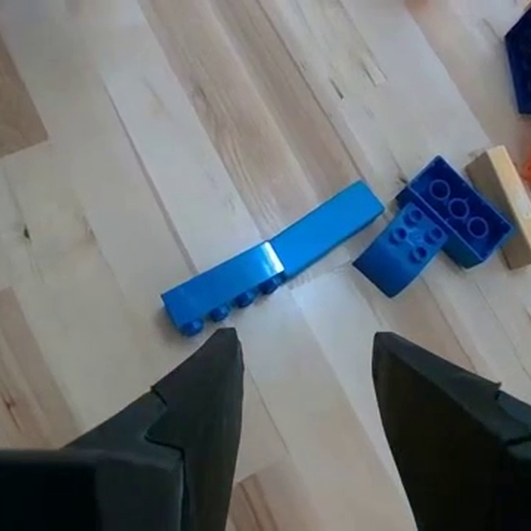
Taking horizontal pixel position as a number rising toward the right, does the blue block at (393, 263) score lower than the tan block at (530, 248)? yes
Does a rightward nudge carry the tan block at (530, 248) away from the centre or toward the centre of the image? away from the centre
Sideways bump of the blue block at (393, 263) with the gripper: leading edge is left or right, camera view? right
